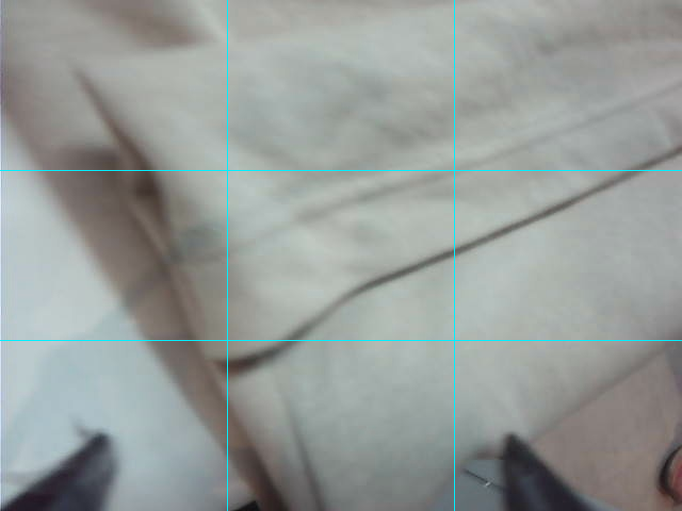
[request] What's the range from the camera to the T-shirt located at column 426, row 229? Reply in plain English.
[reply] 0.13 metres from the camera.
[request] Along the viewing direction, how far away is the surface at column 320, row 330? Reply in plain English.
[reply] I'd say 0.12 metres.
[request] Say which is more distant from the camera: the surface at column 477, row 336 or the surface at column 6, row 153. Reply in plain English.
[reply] The surface at column 477, row 336.
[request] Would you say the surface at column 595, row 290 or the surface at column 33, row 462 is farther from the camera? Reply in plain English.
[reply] I'd go with the surface at column 595, row 290.
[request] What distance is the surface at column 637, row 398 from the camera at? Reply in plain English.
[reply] 1.09 metres from the camera.
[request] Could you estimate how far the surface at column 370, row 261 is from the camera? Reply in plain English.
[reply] It's about 0.12 metres away.
